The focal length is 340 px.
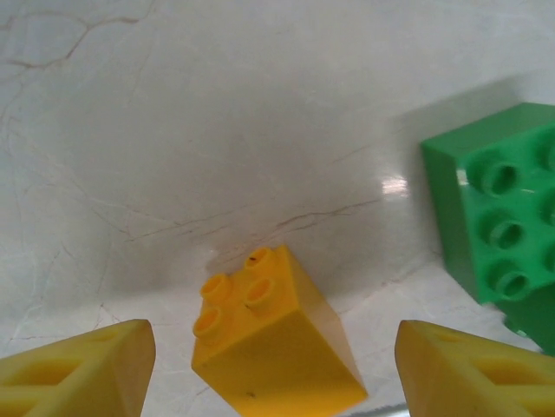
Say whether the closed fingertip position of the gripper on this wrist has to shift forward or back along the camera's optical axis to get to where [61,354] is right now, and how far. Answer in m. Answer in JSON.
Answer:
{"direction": "back", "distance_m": 0.022}

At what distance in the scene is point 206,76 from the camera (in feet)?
0.287

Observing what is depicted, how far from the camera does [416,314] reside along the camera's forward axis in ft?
0.401

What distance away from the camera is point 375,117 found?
9.5cm

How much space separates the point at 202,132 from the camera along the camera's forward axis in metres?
0.093

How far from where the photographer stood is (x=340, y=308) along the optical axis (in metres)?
0.119

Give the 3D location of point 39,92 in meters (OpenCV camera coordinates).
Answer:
(-0.060, -0.030, 0.086)

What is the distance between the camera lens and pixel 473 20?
0.285 feet

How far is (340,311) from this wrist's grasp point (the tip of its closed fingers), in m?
0.035

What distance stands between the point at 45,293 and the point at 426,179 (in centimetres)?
12.5

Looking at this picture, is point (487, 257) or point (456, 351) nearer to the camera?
point (456, 351)

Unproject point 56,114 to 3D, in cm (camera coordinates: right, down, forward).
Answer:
(-5.7, -2.5, 8.8)

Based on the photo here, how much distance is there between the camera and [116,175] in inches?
3.77

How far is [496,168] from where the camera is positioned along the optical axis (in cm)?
8.1

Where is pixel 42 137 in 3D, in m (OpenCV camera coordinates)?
(-0.062, -0.019, 0.090)

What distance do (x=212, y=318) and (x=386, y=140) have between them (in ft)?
0.228

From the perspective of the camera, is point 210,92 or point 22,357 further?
point 210,92

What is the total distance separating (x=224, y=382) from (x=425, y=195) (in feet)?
0.258

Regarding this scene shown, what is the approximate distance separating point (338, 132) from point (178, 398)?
11.4 centimetres

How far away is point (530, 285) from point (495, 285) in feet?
0.033

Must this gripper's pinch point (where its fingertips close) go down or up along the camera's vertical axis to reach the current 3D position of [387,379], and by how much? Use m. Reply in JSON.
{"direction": "down", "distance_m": 0.032}

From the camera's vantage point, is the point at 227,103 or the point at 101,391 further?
the point at 227,103

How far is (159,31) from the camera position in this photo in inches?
3.27

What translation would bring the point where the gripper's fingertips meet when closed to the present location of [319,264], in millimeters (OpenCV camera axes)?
(15, -17, 19)

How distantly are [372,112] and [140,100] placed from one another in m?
0.063
